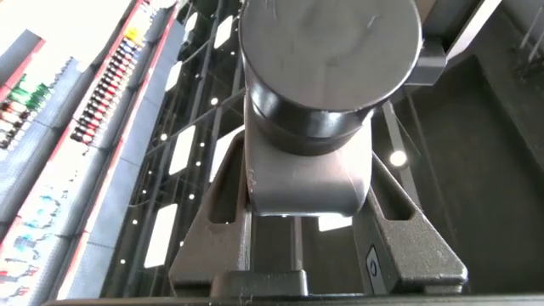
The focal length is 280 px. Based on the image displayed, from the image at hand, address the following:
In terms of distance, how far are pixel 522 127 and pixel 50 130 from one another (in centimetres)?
450.0

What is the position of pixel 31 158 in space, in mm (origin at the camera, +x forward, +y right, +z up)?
(2496, -2174, -57)

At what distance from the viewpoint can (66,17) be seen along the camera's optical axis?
32.29 inches

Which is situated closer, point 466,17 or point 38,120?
point 466,17

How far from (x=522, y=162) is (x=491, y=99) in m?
0.752

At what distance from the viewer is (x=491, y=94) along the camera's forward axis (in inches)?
113.91

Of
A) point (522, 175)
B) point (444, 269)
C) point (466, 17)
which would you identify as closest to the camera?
point (444, 269)

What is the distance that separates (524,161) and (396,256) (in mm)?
3317

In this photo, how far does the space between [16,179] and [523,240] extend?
430.6cm

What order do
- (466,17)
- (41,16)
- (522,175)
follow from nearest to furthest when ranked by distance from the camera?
(466,17)
(41,16)
(522,175)

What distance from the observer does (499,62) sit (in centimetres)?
297.2

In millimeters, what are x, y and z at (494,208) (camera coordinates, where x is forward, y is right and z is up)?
(2487, 2009, -509)

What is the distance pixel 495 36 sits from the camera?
311.7 centimetres

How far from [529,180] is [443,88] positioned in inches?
51.76

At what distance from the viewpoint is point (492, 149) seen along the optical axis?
2688 mm

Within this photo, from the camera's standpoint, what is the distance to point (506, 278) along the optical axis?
7.410ft

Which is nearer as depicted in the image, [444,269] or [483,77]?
[444,269]

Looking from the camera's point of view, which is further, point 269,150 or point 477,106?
point 477,106

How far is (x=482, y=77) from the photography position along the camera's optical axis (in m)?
3.035

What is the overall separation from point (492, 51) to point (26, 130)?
4.792 meters

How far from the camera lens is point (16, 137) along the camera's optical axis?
2414 mm

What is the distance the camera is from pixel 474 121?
289.2cm

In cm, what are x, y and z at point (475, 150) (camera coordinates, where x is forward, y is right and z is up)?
(277.1, 204.9, 1.3)
